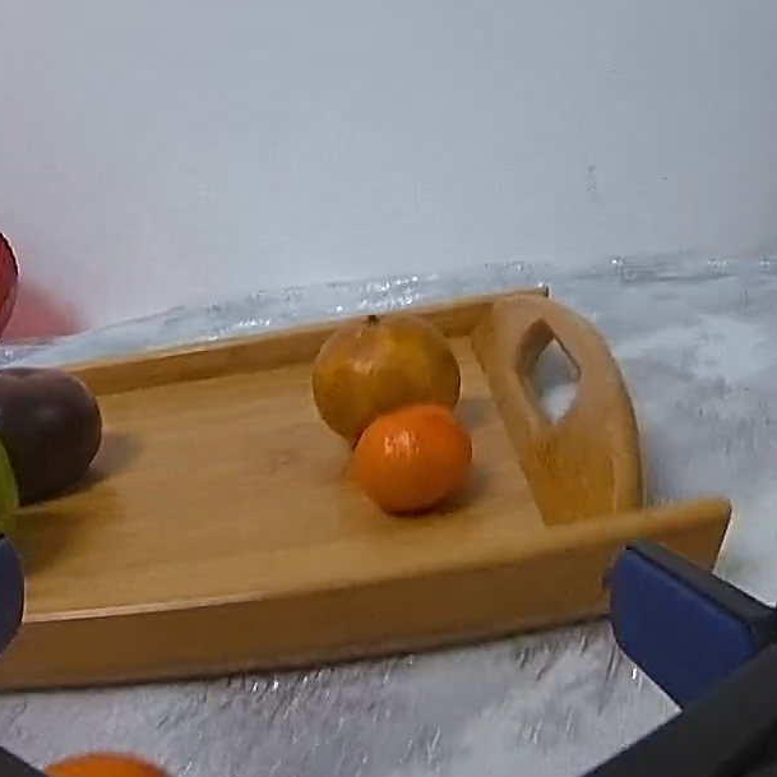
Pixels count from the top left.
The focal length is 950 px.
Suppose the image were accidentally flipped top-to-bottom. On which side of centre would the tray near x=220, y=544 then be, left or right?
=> left
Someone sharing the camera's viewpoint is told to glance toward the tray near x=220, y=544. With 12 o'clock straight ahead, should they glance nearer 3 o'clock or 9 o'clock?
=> 9 o'clock
